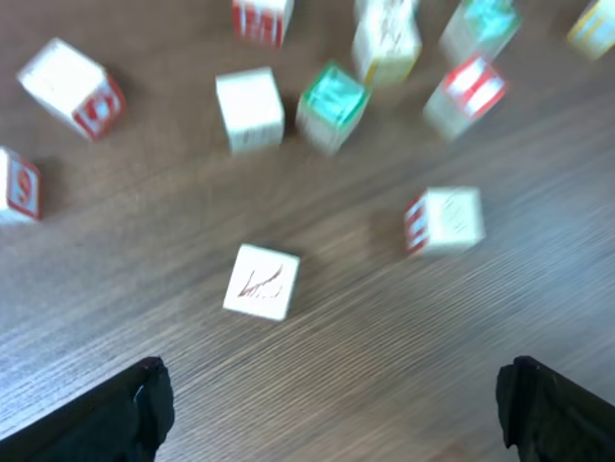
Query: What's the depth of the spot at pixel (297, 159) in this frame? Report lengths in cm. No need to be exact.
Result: Roughly 25 centimeters from the viewpoint.
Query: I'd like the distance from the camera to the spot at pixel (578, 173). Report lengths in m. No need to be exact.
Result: 0.26 meters.
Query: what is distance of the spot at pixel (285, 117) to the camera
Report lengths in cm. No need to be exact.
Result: Maybe 26 centimeters.
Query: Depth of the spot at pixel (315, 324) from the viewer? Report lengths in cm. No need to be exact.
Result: 23 centimeters, roughly.
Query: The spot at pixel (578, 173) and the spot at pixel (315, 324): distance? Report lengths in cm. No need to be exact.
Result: That's roughly 20 centimeters.
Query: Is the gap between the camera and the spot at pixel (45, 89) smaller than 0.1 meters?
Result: no
